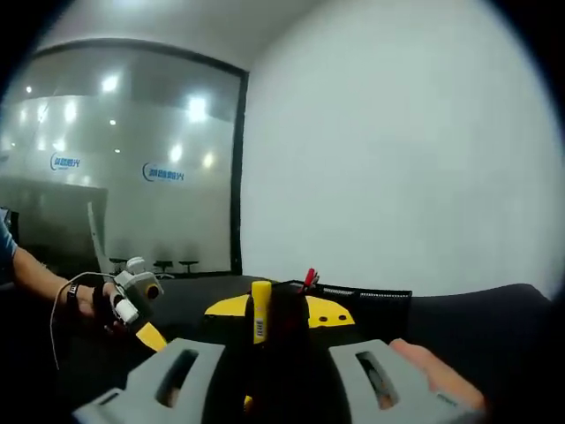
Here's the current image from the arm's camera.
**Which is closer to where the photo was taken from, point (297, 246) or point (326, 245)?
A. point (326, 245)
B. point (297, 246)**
A

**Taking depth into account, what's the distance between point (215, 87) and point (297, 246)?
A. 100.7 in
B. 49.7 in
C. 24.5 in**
B

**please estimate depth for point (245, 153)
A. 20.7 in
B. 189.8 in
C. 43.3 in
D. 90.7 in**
C

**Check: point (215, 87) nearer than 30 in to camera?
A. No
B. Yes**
A

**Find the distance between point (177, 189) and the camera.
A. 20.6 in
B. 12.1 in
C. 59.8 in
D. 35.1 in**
D

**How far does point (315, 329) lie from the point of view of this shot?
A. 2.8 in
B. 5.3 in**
A

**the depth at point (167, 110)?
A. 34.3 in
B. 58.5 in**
A

